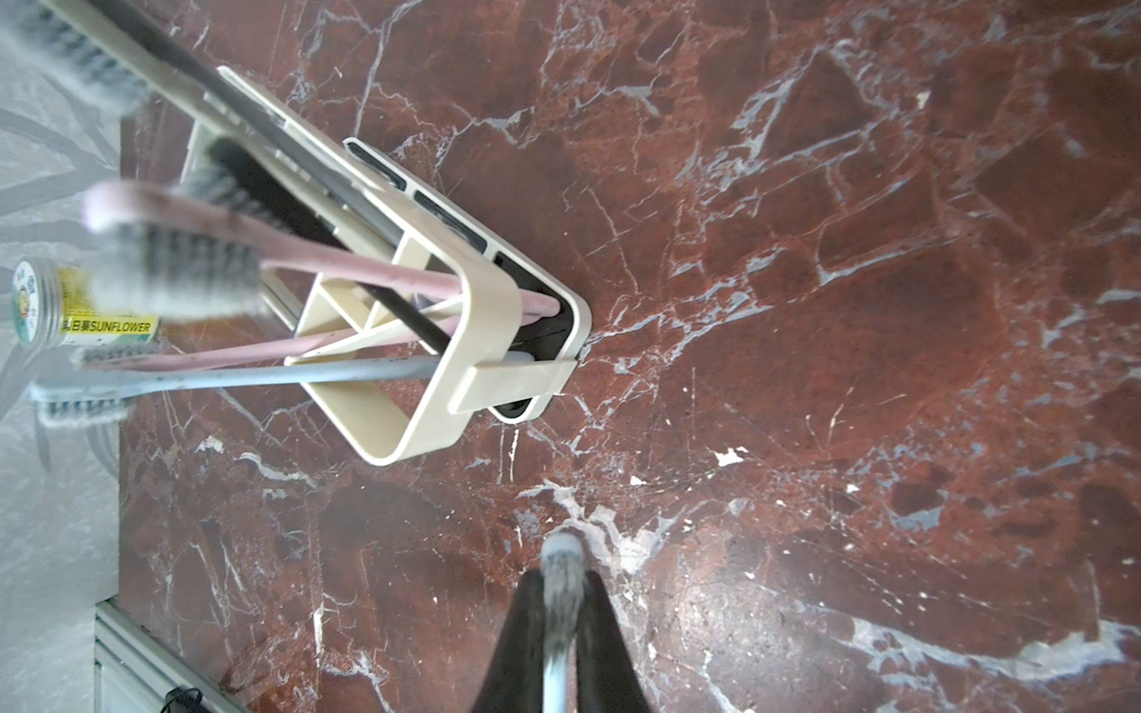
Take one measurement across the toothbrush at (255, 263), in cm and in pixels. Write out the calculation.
True span: about 8.2 cm
Edges: (107, 243), (460, 292)
Span in the image = sqrt((460 - 107)^2 + (292 - 243)^2) = 356 px
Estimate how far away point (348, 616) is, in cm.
32.8
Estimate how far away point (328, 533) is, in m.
0.337
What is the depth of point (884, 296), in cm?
17.6
